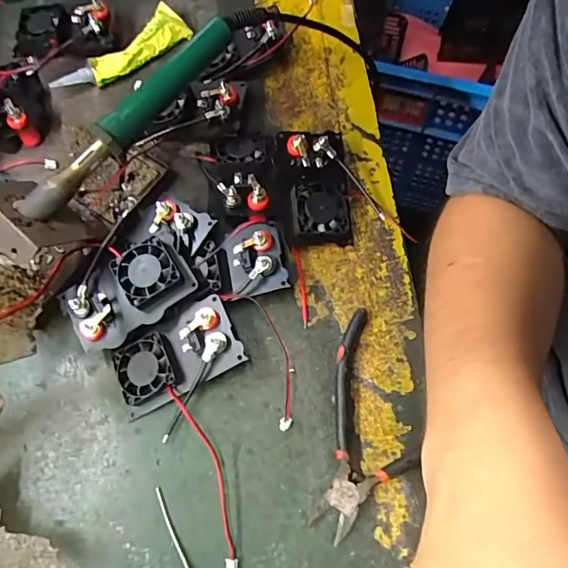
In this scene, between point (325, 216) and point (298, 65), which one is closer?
point (325, 216)

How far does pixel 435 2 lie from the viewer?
0.879 meters

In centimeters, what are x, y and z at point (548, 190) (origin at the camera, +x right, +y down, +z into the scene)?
(15.6, -5.5, 28.4)

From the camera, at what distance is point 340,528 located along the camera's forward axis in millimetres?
294

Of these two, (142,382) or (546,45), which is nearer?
(546,45)

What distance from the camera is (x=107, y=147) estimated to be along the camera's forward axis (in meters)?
0.322

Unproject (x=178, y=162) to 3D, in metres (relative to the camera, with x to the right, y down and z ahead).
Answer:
(-0.089, -0.103, 0.404)

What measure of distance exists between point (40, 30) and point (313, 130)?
261 millimetres

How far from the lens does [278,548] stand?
295 mm

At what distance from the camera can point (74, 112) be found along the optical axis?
16.66 inches

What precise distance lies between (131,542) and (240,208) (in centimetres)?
24.2

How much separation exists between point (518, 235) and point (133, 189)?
280 millimetres

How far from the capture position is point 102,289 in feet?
1.125

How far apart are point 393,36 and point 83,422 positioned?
76.7cm

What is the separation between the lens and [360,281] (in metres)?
0.359

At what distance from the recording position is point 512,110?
27.8 cm

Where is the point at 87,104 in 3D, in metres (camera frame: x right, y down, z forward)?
(-0.174, -0.159, 0.424)

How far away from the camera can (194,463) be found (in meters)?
0.313

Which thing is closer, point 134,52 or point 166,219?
point 166,219

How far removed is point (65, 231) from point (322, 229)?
0.181 metres

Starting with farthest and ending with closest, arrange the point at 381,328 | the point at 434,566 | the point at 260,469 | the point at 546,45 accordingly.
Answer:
the point at 381,328 > the point at 260,469 > the point at 546,45 > the point at 434,566

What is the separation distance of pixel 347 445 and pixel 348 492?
0.093 feet

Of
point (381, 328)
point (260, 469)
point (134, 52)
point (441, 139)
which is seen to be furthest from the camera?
point (441, 139)
